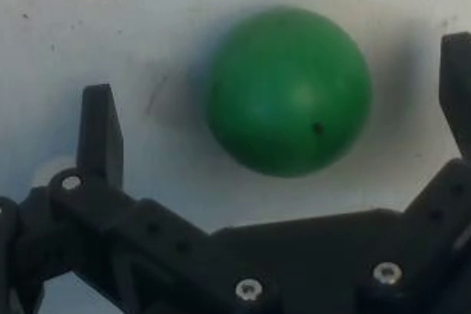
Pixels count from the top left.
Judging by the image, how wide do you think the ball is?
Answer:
4.1 cm
